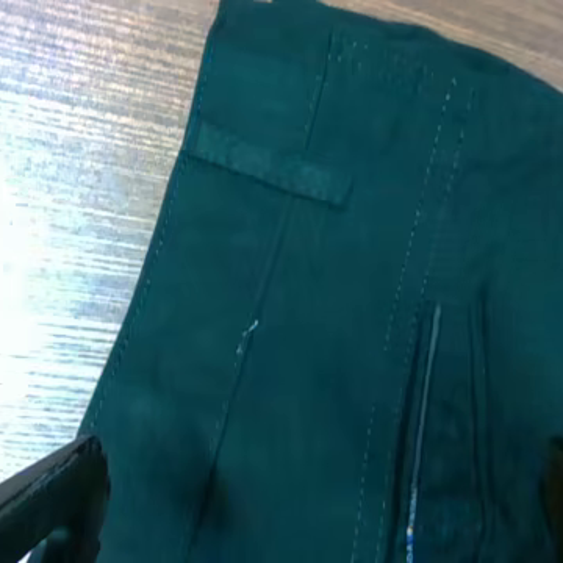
The garment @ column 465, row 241 — how much sideways and how much up or down to line up?
1) 2 in to the left; 0 in up 2) 2 in to the right; 0 in up
2) 2 in to the right; 0 in up
Estimate how far from the lens the garment is.
1) 12 in 2) 8 in
2) 8 in
